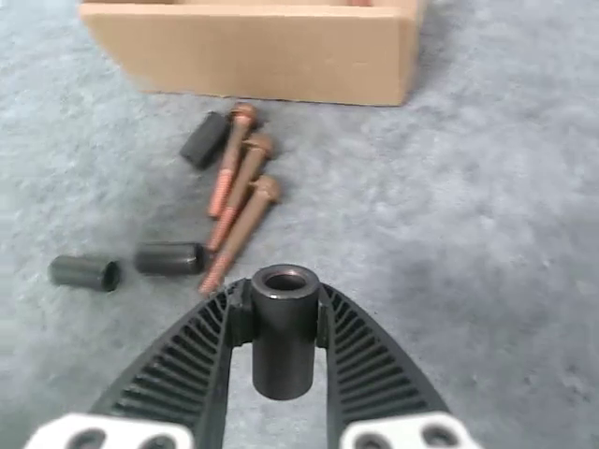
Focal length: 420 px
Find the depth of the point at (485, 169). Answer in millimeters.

232 mm.

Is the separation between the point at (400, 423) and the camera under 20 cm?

Yes.

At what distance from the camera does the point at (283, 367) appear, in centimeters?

12.6 cm.

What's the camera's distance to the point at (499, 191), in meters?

0.226 m.

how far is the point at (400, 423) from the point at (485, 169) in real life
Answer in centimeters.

18.8 cm.

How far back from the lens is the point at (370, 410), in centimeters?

8.3 cm.

